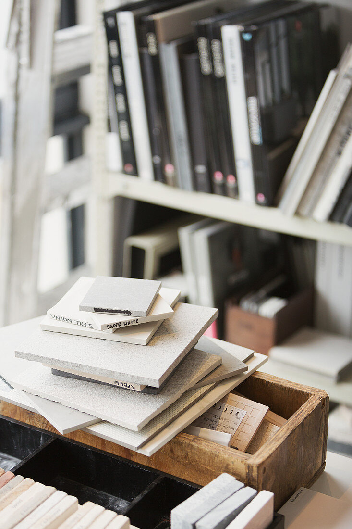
the textured tile sample seen at (x=116, y=396) measured length: 0.25 metres.
the wooden box seen at (x=267, y=327) - width: 0.13 metres.
the wooden box seen at (x=267, y=327) distance to camera: 1.96 metres.
the stack of tile sample seen at (x=129, y=365) depth value: 1.09 metres.
closer: the sample card seen at (x=221, y=418) or the book on shelf seen at (x=321, y=149): The sample card.
